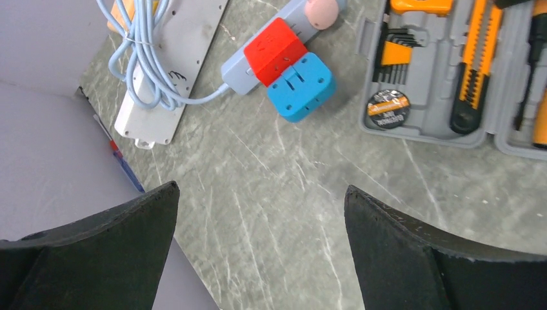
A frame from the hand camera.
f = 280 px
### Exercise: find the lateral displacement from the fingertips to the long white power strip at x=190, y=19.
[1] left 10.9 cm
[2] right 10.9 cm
1

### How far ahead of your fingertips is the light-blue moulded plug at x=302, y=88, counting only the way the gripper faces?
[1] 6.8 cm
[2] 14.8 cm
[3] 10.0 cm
2

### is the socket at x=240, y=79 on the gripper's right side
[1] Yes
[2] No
2

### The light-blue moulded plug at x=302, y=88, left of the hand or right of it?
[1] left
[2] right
2

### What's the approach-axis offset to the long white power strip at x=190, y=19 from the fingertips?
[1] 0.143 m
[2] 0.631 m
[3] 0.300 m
3

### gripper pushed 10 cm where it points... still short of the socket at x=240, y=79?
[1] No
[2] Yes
2

